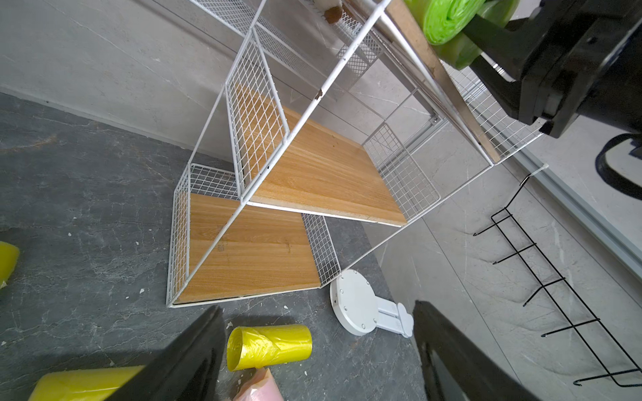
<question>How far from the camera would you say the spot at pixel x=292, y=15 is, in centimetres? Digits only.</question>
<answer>41.3</answer>
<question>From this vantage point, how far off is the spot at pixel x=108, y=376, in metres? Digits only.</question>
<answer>0.223</answer>
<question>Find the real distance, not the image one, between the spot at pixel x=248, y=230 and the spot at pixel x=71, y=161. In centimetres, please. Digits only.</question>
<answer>29.3</answer>
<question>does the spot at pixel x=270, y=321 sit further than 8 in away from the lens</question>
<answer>yes</answer>
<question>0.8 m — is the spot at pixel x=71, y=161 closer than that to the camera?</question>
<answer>yes</answer>
